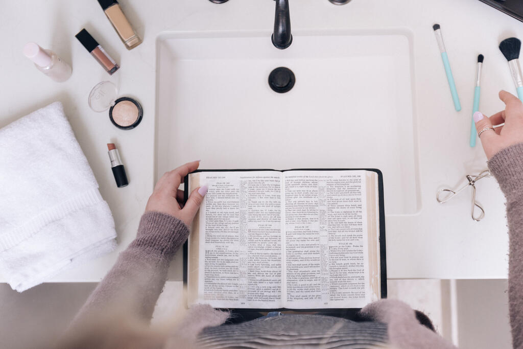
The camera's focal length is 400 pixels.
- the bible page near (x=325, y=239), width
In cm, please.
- approx. 13.2 cm
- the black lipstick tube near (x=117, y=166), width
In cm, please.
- approx. 2.0 cm
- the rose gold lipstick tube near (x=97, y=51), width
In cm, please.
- approx. 2.2 cm
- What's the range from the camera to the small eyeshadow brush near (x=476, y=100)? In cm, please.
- approx. 65.3 cm
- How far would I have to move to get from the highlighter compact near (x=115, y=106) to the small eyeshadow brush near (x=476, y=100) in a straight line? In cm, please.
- approx. 59.6 cm
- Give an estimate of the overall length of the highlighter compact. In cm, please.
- approx. 9.7 cm
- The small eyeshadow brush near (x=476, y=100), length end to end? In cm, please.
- approx. 15.1 cm
